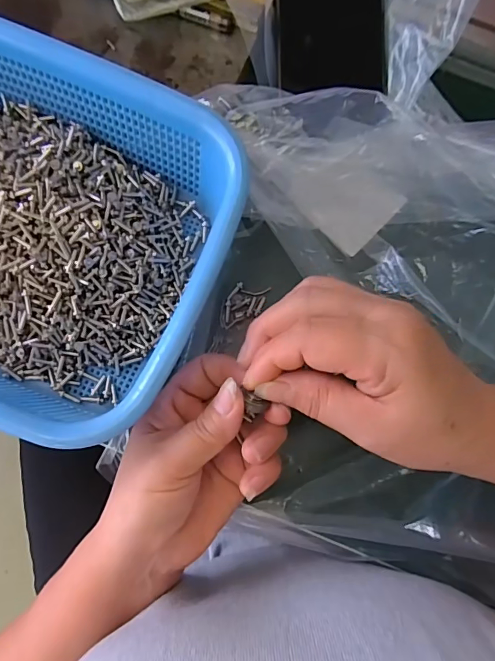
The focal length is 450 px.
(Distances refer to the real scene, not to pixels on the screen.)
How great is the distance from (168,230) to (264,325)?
11.9 cm

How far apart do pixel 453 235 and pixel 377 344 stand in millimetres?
143

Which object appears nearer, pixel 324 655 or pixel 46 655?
pixel 324 655

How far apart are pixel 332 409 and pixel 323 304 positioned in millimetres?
51

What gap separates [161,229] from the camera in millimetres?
309

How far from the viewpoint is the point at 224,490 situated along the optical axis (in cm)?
26.1

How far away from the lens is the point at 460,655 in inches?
7.53

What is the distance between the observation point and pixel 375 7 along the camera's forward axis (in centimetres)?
35.4

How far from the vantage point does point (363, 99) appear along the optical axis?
277 mm

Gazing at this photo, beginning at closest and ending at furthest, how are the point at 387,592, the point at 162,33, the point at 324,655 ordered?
the point at 324,655 < the point at 387,592 < the point at 162,33

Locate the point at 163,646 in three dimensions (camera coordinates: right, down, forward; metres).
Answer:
(-0.041, 0.154, 0.207)

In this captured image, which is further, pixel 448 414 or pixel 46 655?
pixel 46 655

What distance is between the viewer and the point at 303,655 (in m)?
0.20

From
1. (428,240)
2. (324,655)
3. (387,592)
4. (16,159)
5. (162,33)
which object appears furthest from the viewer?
(162,33)

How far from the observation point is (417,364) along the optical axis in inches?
7.91

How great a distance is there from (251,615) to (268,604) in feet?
0.05

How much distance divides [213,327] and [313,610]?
177 millimetres

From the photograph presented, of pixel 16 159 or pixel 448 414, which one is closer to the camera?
pixel 448 414

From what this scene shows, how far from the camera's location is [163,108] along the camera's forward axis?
0.27 m

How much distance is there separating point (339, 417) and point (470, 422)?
57 mm

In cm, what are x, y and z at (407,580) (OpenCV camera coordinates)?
(8.5, 13.5, 24.0)

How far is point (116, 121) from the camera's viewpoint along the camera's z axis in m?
0.30

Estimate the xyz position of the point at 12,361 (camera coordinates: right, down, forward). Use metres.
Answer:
(-0.153, 0.021, 0.285)
